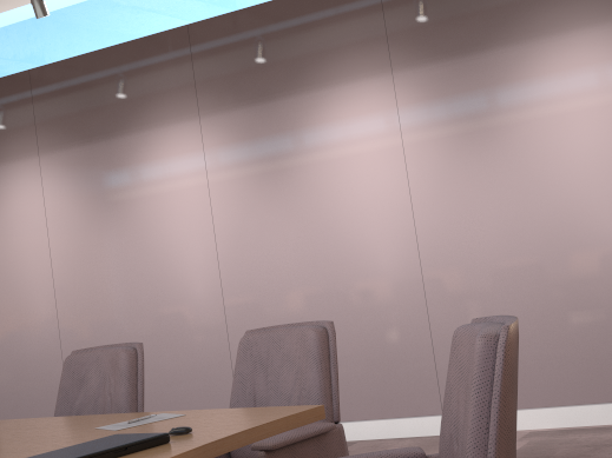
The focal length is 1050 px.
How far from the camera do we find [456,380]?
271 centimetres

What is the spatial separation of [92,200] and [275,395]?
14.7 feet

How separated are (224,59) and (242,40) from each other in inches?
7.6

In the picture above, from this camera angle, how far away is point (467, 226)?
6527 mm

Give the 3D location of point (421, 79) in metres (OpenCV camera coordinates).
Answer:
(0.74, -0.96, 6.65)

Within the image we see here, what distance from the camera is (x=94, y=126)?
8.03m

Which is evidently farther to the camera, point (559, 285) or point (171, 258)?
point (171, 258)

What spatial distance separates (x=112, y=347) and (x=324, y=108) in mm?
2991

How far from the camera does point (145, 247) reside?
7.82 m

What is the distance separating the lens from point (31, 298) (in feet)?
27.6

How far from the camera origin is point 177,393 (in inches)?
304

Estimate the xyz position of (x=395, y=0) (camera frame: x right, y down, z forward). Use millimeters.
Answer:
(582, -1490, 6722)

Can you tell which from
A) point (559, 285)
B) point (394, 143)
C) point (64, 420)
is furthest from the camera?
point (394, 143)

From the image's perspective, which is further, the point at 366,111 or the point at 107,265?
the point at 107,265

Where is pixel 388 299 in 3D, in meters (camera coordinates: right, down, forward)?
(0.54, 0.46, 6.83)

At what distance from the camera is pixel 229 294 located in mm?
7459

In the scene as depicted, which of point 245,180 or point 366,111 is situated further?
point 245,180

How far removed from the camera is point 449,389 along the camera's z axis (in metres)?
2.75

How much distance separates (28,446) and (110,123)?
5071 mm

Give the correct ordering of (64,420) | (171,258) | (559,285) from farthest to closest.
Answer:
(171,258) > (559,285) > (64,420)

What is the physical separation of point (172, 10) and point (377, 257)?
267 cm

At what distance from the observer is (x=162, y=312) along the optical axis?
7762 mm

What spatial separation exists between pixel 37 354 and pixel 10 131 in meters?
1.78
